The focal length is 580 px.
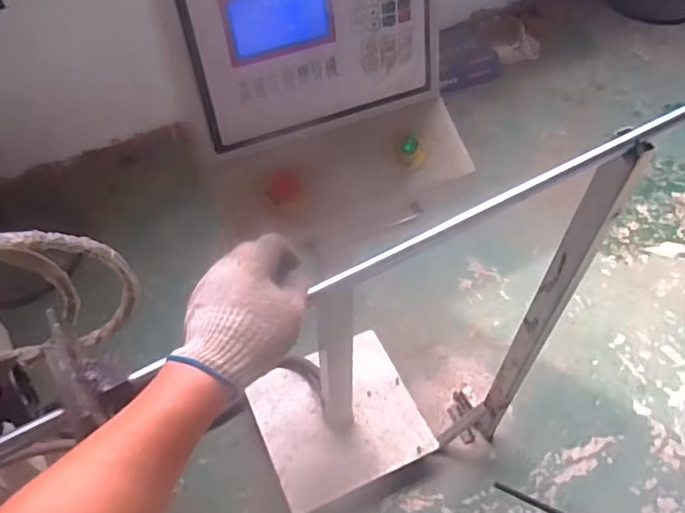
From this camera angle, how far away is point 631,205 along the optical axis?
6.698 ft

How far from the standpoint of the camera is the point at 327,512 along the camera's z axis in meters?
1.397

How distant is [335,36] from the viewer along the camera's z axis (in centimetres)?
69.7

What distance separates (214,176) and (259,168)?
5.7cm

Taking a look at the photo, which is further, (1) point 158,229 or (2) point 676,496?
(1) point 158,229

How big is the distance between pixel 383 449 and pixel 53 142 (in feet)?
4.683

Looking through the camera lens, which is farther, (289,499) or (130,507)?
(289,499)

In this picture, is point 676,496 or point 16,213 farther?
point 16,213

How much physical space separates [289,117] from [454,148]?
23.1 centimetres

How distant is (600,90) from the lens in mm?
2487

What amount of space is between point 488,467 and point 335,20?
1.227 metres

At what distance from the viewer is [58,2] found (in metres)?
1.673

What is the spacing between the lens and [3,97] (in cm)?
169.4

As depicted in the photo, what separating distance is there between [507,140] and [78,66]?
5.258ft

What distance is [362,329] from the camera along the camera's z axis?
5.601 feet

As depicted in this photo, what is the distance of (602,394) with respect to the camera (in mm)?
1636

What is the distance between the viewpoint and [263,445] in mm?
1467

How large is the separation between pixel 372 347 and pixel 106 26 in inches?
51.33

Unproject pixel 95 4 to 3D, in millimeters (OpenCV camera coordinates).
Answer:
(-763, -780, 1731)

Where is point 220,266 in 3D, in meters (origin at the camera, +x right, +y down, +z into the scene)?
(-0.105, 0.008, 0.494)

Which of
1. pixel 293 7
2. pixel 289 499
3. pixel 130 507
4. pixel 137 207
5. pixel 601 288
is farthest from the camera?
pixel 137 207

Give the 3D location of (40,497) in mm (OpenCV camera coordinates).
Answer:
(-183, 145, 350)

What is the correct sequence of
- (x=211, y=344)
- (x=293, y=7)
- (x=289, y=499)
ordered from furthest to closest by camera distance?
(x=289, y=499) > (x=293, y=7) > (x=211, y=344)
